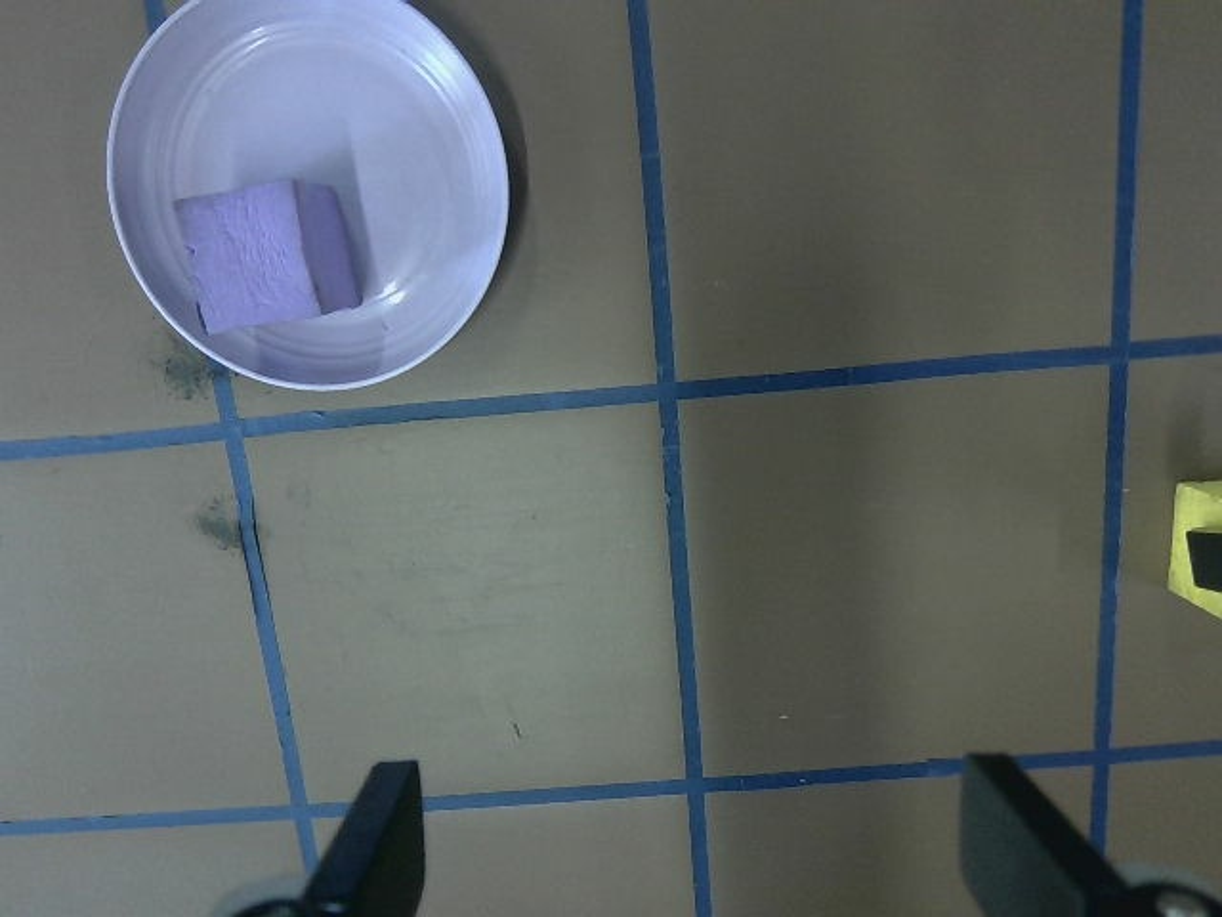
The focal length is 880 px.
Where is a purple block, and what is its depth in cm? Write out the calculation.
Position in the image: (270, 253)
Endpoints: (191, 269), (348, 238)
Size in pixels = sqrt((348 - 191)**2 + (269 - 238)**2) = 160 px
Real size ~ 7.6 cm
Distance = focal length * real size / size in pixels = 880 * 7.6 / 160 = 41.8 cm
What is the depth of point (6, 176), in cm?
45.5
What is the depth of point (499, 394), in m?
0.47
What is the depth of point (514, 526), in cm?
49.1
